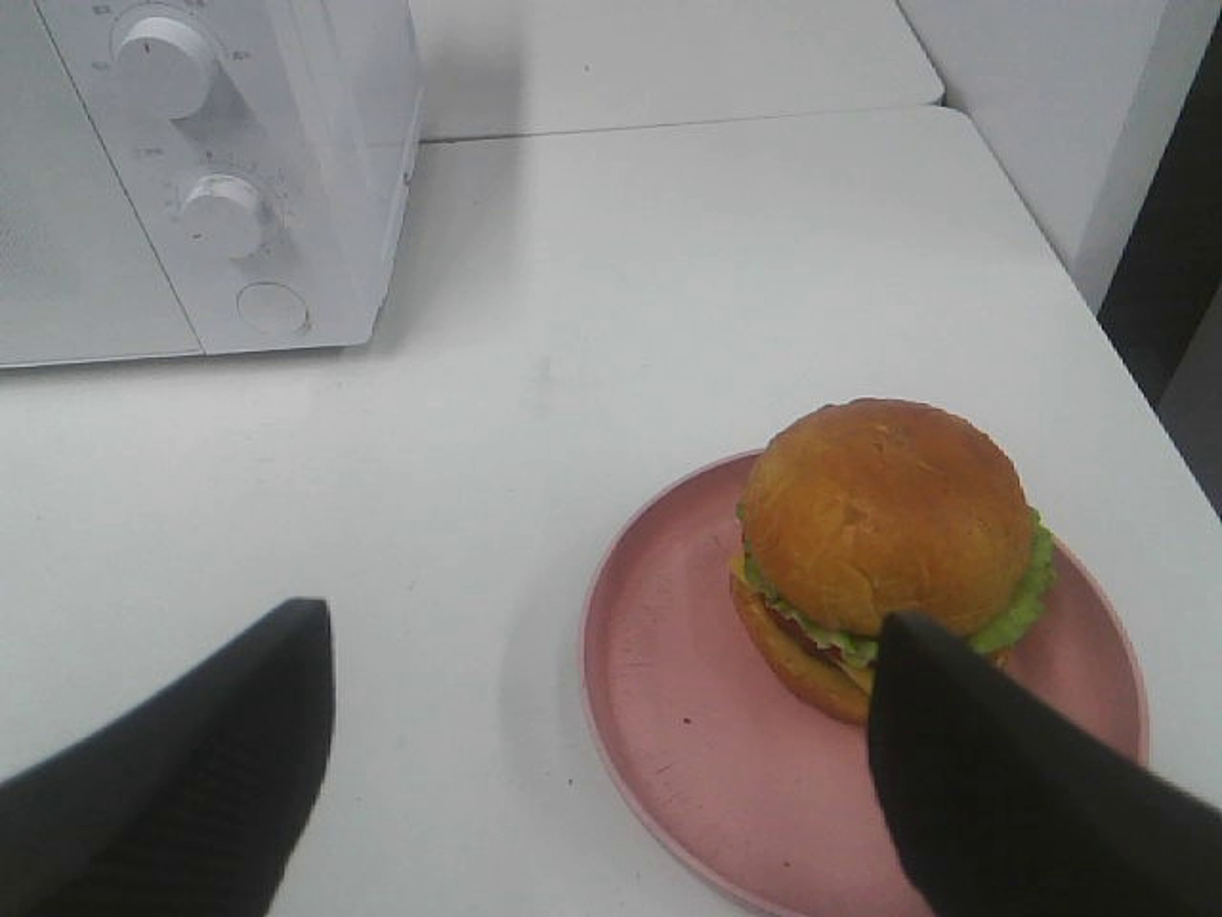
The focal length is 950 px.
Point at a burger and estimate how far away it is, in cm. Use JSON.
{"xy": [877, 509], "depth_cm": 32.3}
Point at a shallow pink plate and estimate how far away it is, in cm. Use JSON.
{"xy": [671, 667], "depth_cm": 39.0}
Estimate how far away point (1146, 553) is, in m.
0.419
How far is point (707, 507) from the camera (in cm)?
43.1
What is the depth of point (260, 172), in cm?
44.4
